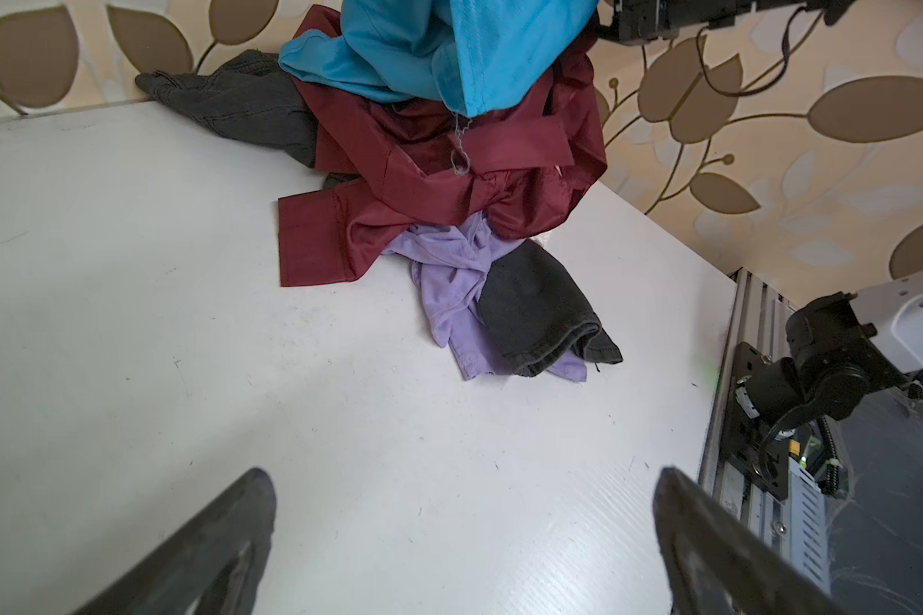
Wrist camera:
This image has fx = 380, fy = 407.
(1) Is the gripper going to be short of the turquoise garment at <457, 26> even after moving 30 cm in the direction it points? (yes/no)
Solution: no
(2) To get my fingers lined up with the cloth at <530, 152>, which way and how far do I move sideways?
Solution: 6.5 cm to the right, approximately.
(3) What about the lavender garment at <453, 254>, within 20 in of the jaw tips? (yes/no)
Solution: yes
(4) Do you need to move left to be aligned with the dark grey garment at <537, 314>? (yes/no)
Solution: no
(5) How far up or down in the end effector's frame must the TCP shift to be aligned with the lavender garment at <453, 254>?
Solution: The up/down move of the end effector in its own frame that lines it up with the lavender garment at <453, 254> is 7.1 cm down.
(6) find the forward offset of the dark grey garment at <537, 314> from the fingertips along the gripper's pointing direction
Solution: 27.2 cm in the pointing direction.
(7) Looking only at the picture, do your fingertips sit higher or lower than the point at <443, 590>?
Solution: The fingertips are higher in the picture.
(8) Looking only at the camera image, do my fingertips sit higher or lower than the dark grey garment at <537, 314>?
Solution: The fingertips are lower in the camera image.
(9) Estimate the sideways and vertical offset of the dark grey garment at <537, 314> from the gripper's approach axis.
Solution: Shift 7.8 cm to the right and 12.6 cm down.
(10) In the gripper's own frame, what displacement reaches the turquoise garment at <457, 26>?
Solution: The fingertips will meet the turquoise garment at <457, 26> after a gripper-frame move of 0.2 cm to the left, 10.9 cm up and 23.2 cm forward.
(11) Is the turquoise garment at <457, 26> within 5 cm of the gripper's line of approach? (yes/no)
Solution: no
